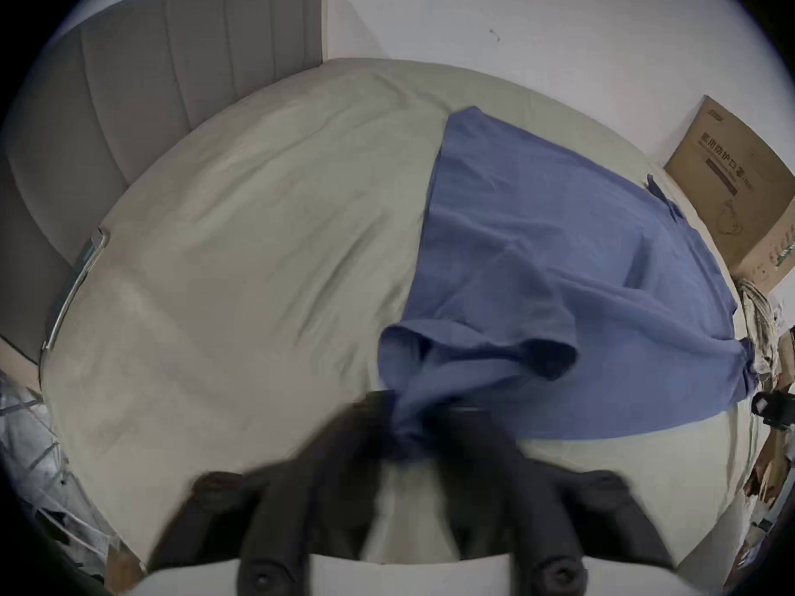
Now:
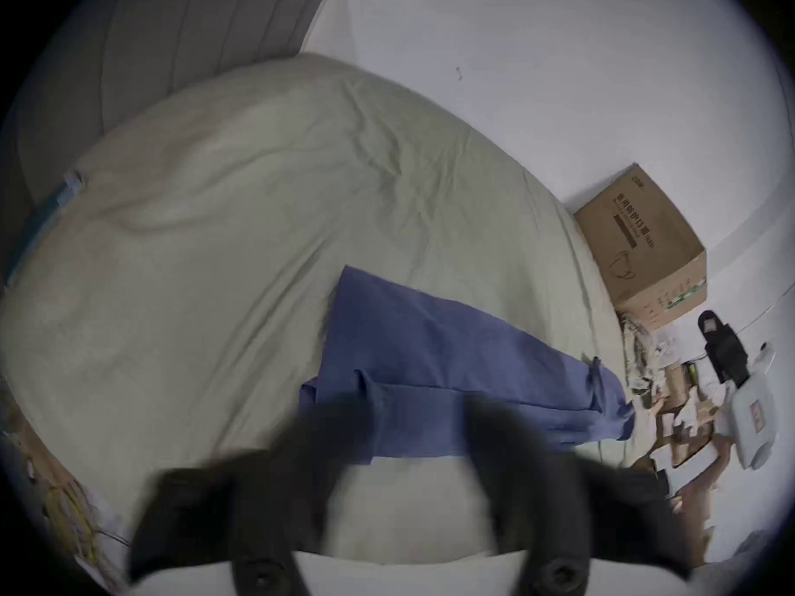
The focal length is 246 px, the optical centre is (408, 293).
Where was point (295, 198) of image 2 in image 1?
[316, 192]
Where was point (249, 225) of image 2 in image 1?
[253, 239]
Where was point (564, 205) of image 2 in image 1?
[652, 158]
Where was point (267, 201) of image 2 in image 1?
[279, 204]
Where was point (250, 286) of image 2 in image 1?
[249, 324]
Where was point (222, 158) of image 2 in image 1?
[231, 173]
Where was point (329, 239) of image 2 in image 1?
[365, 235]
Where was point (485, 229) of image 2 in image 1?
[588, 190]
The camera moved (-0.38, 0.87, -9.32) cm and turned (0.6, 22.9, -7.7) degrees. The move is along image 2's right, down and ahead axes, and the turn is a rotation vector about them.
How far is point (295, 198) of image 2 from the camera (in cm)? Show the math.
Same point in image 1: (316, 192)
Lens distortion: too large to triangulate
Depth by eye ≈ 22.6 cm
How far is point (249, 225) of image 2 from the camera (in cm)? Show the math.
Same point in image 1: (253, 239)
Lens distortion: too large to triangulate
Depth by eye ≈ 18.6 cm
